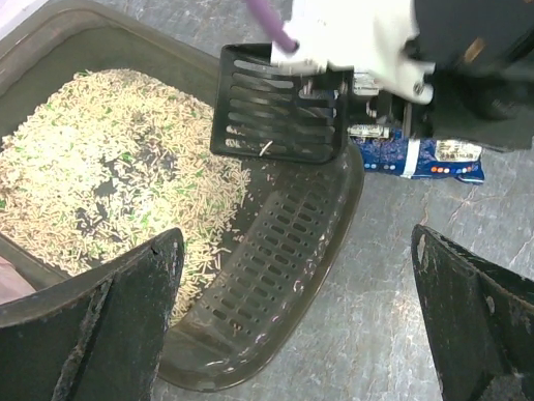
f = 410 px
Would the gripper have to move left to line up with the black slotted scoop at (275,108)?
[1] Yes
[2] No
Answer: 1
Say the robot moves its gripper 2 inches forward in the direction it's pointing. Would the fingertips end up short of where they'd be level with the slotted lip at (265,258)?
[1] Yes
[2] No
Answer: 1
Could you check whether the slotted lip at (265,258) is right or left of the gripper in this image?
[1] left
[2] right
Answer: 1
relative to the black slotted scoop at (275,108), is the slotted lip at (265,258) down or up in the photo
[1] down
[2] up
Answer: 1
